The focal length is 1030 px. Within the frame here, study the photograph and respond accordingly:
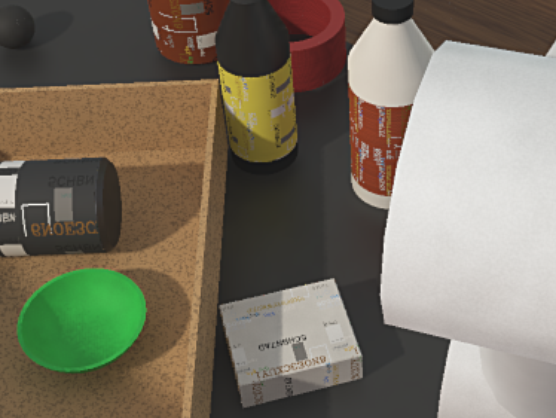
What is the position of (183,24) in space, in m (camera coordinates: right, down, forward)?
(-0.086, -0.168, 0.943)

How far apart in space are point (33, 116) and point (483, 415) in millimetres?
511

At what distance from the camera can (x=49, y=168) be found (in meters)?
0.788

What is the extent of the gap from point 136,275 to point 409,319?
0.525 metres

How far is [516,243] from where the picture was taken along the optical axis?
0.272 metres

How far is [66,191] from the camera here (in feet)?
2.543

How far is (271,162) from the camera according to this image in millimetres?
867

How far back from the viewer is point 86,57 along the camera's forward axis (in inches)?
39.56

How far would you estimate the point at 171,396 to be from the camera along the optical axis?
0.728 metres

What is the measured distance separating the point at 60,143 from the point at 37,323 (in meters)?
0.195

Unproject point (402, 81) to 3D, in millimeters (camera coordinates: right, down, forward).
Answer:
(90, -93, 743)

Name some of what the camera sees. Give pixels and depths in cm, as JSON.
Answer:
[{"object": "can", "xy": [39, 207], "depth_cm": 77.5}, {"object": "bowl", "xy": [82, 320], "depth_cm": 77.5}, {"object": "box", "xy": [290, 342], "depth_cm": 72.0}]

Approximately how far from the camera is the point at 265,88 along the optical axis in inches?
31.82

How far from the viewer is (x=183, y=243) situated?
82.6cm
